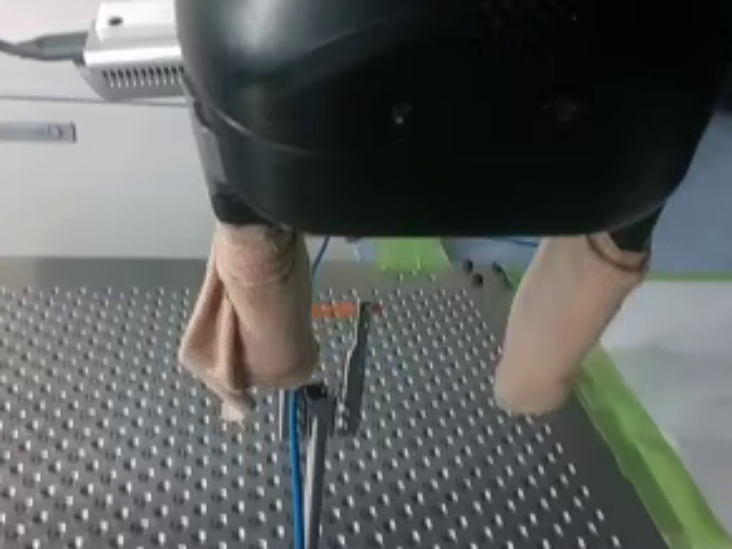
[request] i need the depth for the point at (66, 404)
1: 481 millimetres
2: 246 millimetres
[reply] 1
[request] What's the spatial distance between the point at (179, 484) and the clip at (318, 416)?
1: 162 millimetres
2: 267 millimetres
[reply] 1
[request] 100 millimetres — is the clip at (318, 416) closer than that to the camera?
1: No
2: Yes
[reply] 1
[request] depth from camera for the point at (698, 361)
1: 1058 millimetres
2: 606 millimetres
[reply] 2
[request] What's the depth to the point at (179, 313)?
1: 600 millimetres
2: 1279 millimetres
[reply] 1
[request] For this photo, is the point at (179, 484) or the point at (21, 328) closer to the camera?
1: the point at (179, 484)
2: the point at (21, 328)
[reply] 1
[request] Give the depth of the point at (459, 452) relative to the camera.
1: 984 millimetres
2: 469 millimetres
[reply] 2
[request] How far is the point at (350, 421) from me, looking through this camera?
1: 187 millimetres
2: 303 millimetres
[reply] 2
